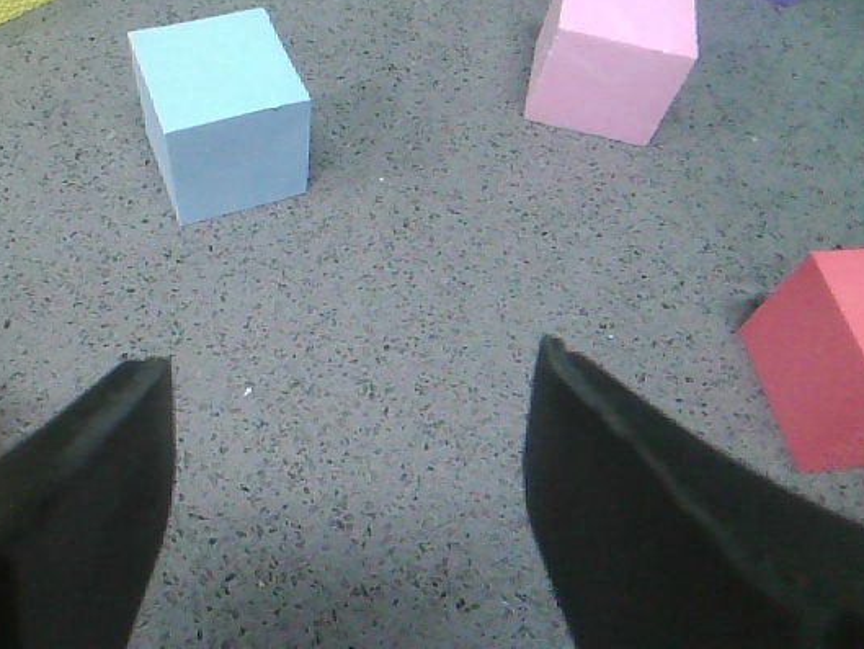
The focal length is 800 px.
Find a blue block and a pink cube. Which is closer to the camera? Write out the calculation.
Blue block: pixel (224, 97), depth ≈ 31.6 cm
Pink cube: pixel (616, 51), depth ≈ 36.2 cm
Comparison: 31.6 < 36.2
Answer: blue block
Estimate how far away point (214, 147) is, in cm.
32.0
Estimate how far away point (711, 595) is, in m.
0.07
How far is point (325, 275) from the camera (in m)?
0.34
